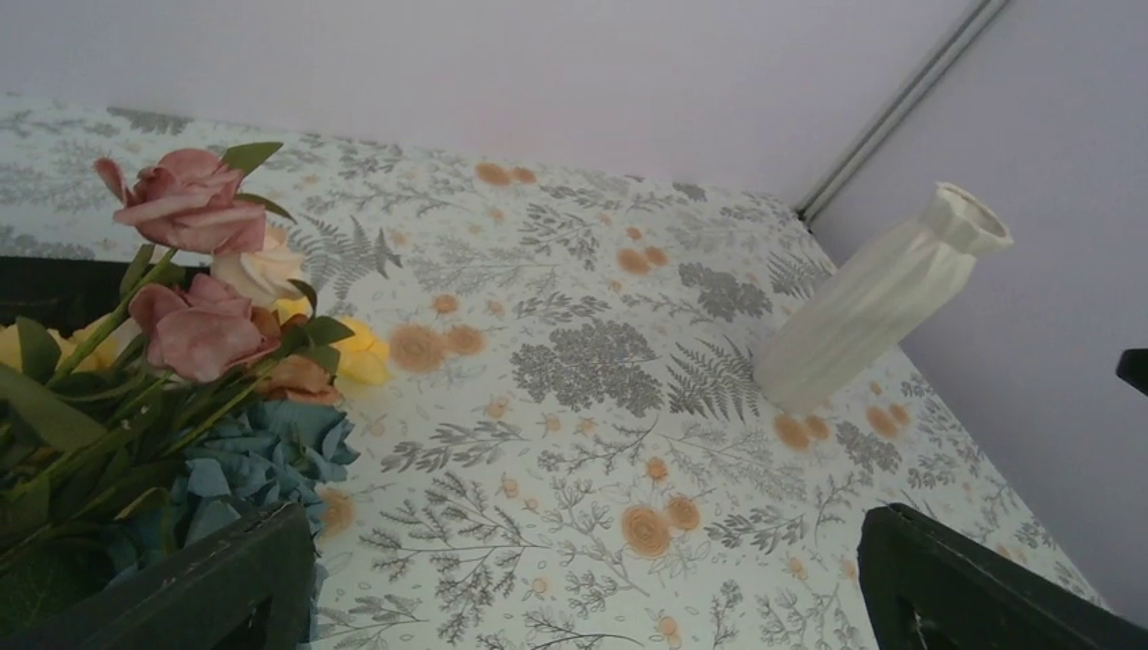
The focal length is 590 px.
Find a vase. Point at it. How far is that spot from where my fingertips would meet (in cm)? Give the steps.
Where the fingertips would meet: at (587, 535), depth ≈ 9.5 cm
Vase: at (906, 271), depth ≈ 46.5 cm
Ahead = object depth − fingertip depth = 46.5 − 9.5 = 37.0 cm
Right of the fingertips ≈ 26.2 cm
Down from the fingertips ≈ -7.6 cm
Distance = √(ahead² + right² + down²) = √(37.0² + 26.2² + (-7.6)²) = 46.0 cm
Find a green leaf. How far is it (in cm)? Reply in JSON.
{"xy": [245, 156], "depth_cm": 25.8}
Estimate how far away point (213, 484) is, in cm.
20.8
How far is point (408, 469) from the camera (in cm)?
38.6
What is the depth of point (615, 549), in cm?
41.1
